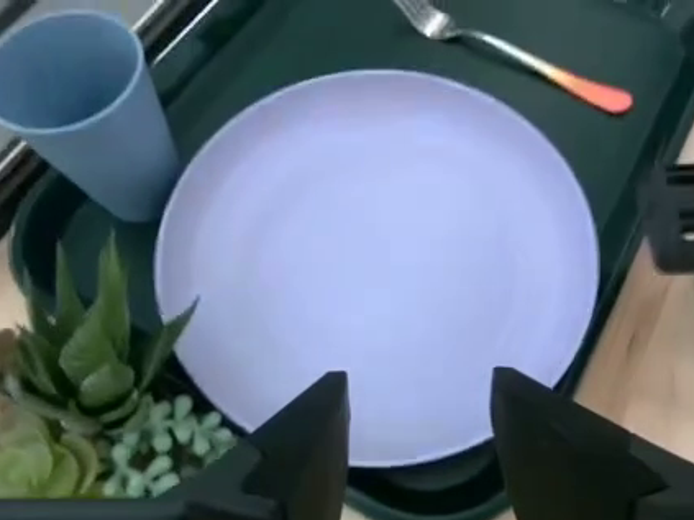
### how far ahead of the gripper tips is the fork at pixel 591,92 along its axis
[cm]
31.9 cm.

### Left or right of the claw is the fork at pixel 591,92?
Right.

